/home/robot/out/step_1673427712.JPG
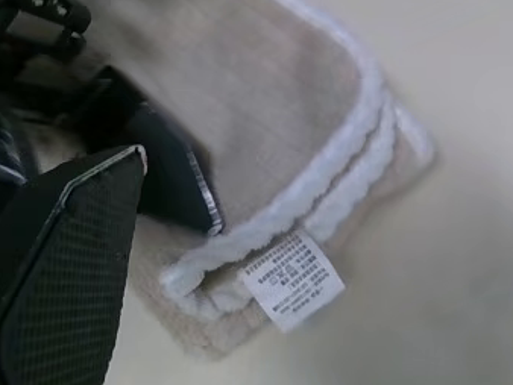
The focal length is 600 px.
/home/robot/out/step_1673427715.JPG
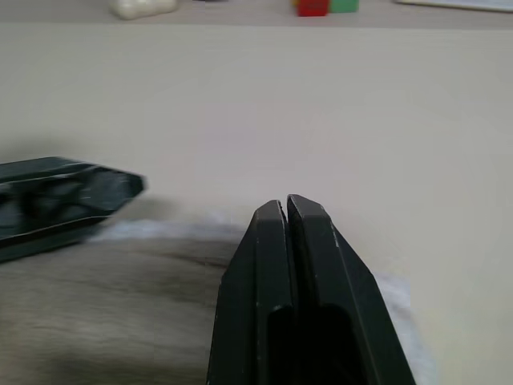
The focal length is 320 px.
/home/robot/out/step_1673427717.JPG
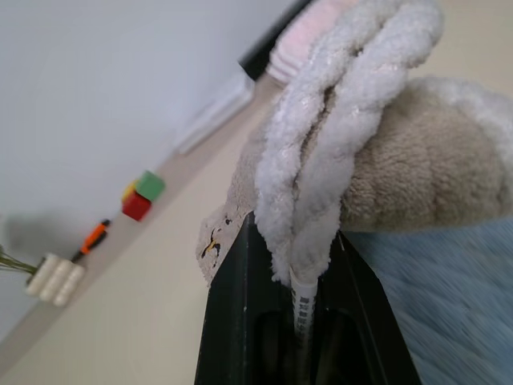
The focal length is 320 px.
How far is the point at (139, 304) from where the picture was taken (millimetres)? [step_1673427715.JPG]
89 mm.
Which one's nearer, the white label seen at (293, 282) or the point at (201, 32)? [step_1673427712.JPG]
Going with the white label seen at (293, 282).
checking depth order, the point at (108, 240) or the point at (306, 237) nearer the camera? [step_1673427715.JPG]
The nearer one is the point at (306, 237).
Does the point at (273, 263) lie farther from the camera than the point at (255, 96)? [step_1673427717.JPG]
no
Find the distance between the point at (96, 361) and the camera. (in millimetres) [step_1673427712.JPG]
84 mm from the camera.
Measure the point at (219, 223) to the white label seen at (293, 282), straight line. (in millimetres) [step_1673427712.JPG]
Approximately 35 mm.
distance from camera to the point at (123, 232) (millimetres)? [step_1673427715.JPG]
118 mm or so.
